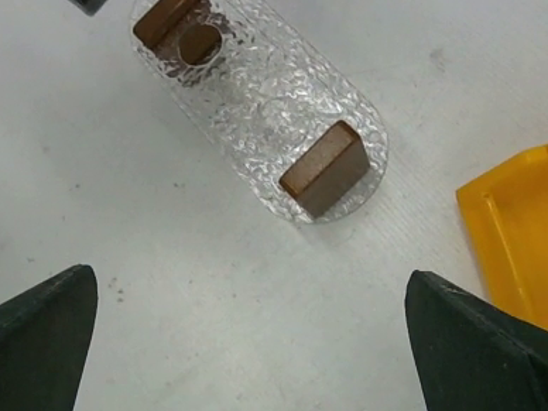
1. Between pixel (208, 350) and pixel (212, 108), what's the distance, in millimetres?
Just about 203 millimetres.
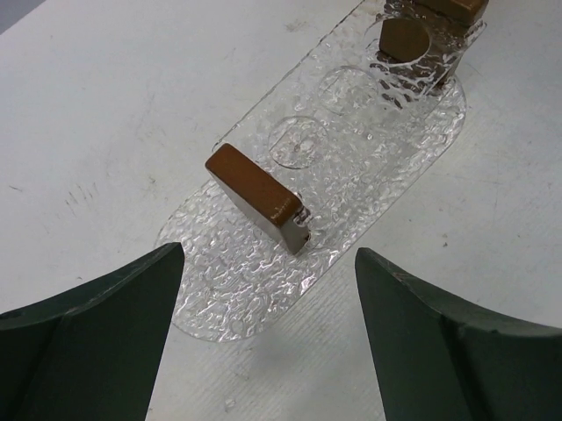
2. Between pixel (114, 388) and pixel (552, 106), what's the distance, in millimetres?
Just about 327 millimetres.
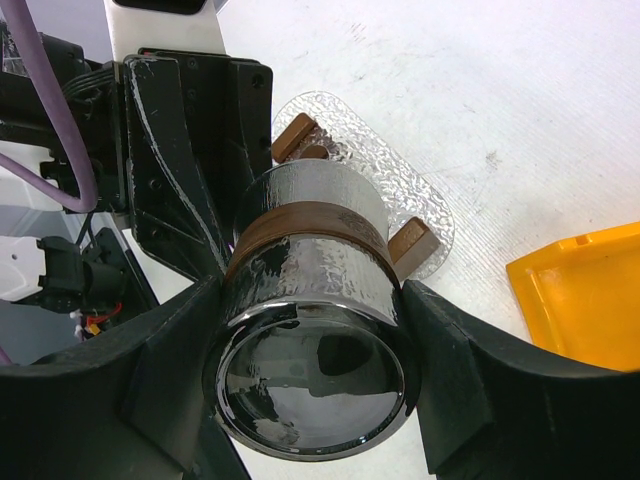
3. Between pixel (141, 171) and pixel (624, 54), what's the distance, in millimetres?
Just about 446 millimetres.
